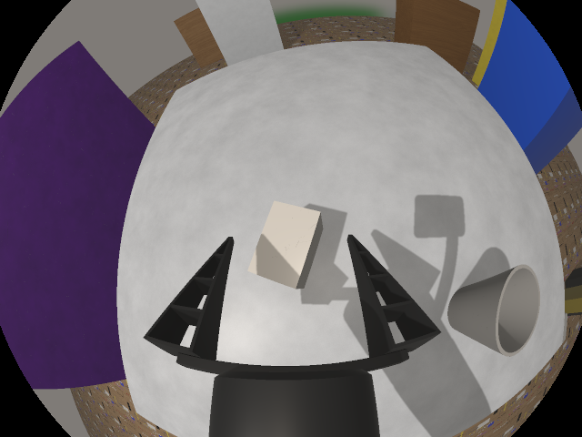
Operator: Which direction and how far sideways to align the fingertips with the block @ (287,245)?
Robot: left: 0.2 centimeters
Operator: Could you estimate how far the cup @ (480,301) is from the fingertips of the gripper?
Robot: around 16.2 centimeters
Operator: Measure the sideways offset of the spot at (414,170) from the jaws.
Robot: right: 15.2 centimeters
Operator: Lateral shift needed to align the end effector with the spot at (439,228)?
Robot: right: 16.4 centimeters
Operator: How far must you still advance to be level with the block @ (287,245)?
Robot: around 0.7 centimeters
